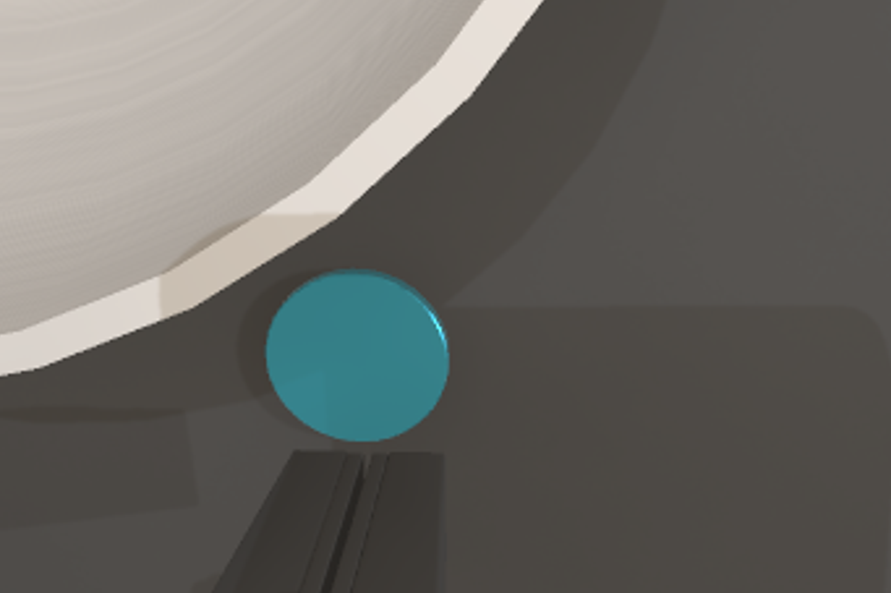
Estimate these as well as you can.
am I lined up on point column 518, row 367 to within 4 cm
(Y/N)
Y.

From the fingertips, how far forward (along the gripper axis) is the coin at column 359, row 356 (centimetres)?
1.4 cm.

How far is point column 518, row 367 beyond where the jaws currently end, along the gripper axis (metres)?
0.016 m.

